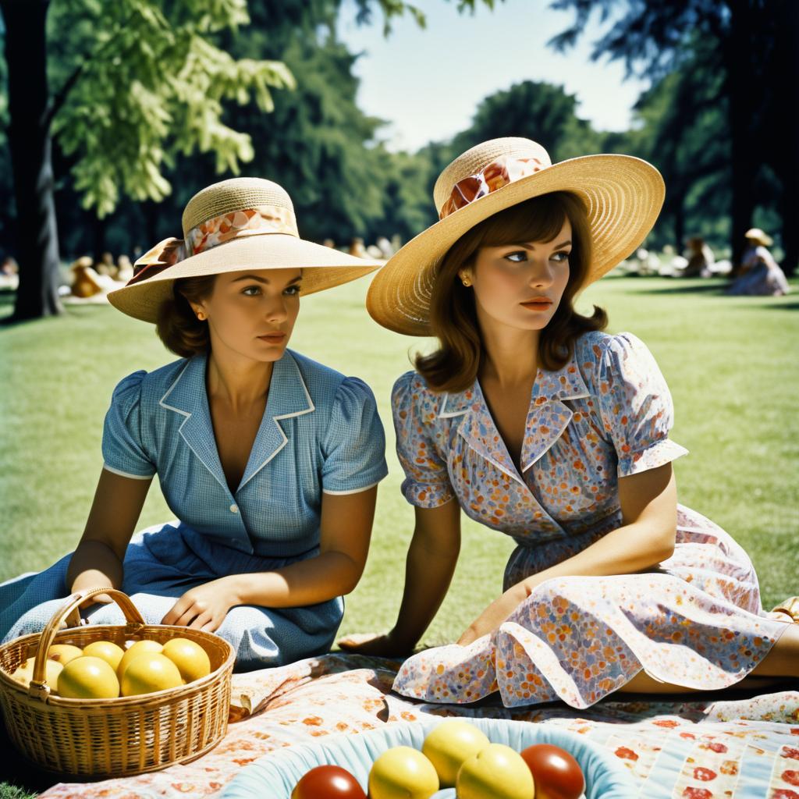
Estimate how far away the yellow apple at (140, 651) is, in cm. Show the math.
Edge pixels: (117, 675), (162, 644)
Physical size ≈ 14.7 cm
Size in pixels = √((162 - 117)² + (675 - 644)²) = 55 px
Focal length ≈ 890 px
Depth = focal length · physical size / size in pixels = 890 · 14.7 / 55 = 237.9 cm
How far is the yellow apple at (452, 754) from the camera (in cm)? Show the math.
Edge pixels: (482, 732), (440, 784)
Physical size ≈ 15.5 cm
Size in pixels = √((482 - 440)² + (784 - 732)²) = 67 px
Depth = focal length · physical size / size in pixels = 890 · 15.5 / 67 = 205.9 cm
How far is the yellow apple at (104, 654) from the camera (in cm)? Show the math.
Edge pixels: (84, 647), (119, 666)
Physical size ≈ 11.1 cm
Size in pixels = √((119 - 84)² + (666 - 647)²) = 40 px
Depth = focal length · physical size / size in pixels = 890 · 11.1 / 40 = 247.0 cm
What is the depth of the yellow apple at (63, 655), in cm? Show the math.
Edge pixels: (48, 654), (82, 654)
Physical size ≈ 10.0 cm
Size in pixels = 82 - 48 = 34 px
Depth = focal length · physical size / size in pixels = 890 · 10.0 / 34 = 261.8 cm
